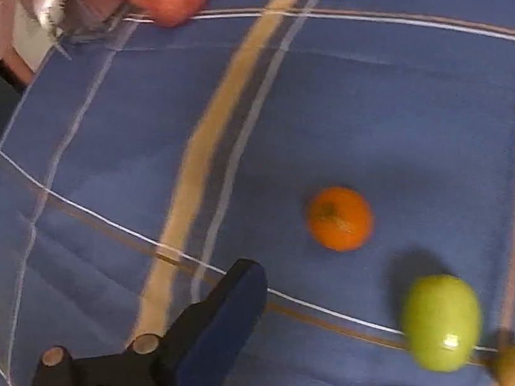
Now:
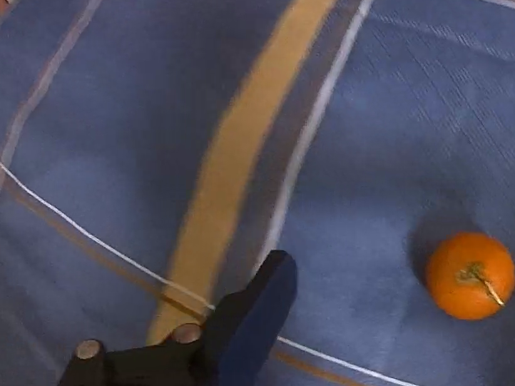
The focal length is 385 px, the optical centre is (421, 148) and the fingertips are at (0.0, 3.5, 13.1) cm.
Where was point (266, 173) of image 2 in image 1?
[218, 169]
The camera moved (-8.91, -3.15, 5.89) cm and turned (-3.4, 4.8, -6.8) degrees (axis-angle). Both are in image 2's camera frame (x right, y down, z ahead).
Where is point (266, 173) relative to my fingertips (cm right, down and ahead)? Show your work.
Same point in image 1: (218, 169)
Lens distortion: too large to triangulate
Depth ≈ 17.1 cm
Right of the camera ≈ -7.3 cm
Down from the camera ≈ 1.2 cm
From the fingertips = (right, down, depth) - fingertips = (-7.3, 1.2, 17.1) - (0.0, 3.5, 13.1) = (-7.3, -2.3, 4.0) cm
Between the fingers? no
